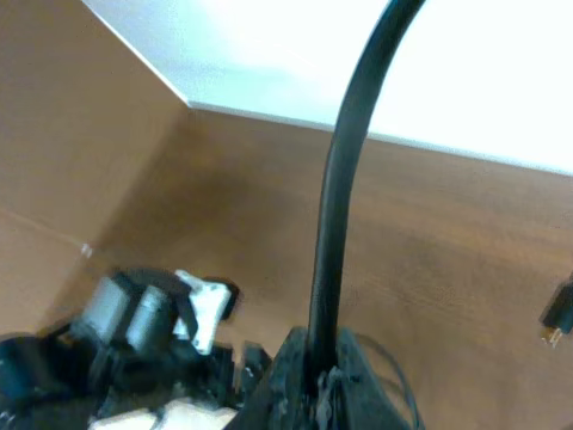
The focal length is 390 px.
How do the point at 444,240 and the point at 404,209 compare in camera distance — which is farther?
the point at 404,209

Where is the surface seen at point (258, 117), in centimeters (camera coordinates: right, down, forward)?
(-5.9, -21.2, 85.0)

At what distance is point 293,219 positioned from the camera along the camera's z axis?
2.212ft

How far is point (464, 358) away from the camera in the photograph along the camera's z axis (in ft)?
1.471

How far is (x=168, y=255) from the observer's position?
78.4 cm

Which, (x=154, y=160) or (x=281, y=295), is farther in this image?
(x=154, y=160)

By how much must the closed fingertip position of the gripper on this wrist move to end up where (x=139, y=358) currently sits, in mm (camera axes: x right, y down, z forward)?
(-127, 82, 230)

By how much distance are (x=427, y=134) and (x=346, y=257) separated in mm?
231

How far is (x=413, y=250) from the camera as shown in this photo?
0.541m

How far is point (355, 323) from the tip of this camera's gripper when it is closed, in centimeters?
46.3

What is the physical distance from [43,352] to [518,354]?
467 millimetres

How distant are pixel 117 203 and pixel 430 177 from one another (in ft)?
2.345

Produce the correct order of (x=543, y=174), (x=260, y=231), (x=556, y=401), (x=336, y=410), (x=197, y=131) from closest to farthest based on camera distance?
(x=336, y=410)
(x=556, y=401)
(x=543, y=174)
(x=260, y=231)
(x=197, y=131)

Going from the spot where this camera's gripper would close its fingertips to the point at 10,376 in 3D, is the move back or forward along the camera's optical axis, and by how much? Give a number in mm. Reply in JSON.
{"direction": "forward", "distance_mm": 180}

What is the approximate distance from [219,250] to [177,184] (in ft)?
0.765

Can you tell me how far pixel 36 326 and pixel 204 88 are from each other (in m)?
0.635

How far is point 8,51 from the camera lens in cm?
74.4

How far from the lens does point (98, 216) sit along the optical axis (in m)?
0.920

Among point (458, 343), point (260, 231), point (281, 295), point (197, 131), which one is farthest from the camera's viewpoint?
point (197, 131)

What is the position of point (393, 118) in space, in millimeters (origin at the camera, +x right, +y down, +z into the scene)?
(171, -153, 605)

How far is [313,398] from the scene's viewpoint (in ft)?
0.214

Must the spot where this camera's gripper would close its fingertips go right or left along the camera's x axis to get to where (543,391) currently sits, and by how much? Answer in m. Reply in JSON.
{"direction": "right", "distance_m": 0.272}

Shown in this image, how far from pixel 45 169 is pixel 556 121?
90.4cm

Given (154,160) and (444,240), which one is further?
(154,160)

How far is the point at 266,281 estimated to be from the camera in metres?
0.642

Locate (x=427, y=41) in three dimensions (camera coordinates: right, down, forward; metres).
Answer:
(0.165, -0.202, 0.436)

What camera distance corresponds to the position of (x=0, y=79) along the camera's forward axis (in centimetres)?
74.6
